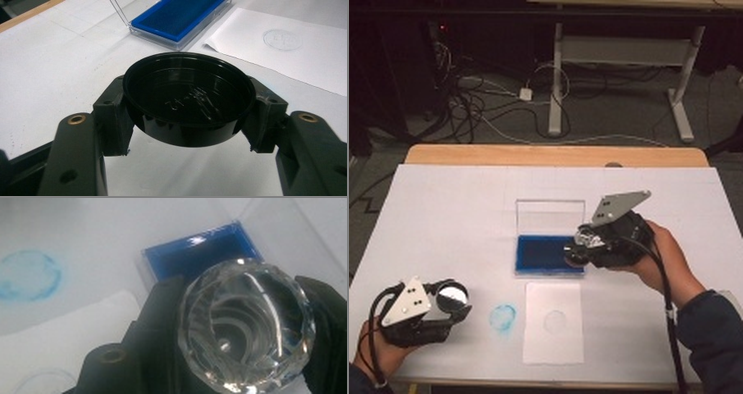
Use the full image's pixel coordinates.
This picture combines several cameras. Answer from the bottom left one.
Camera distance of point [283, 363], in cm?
8.0 cm
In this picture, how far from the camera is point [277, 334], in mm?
85 mm
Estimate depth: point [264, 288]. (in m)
0.088 m
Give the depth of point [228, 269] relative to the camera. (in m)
0.091 m
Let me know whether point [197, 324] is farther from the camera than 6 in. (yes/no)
no
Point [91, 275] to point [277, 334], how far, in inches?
7.9 in
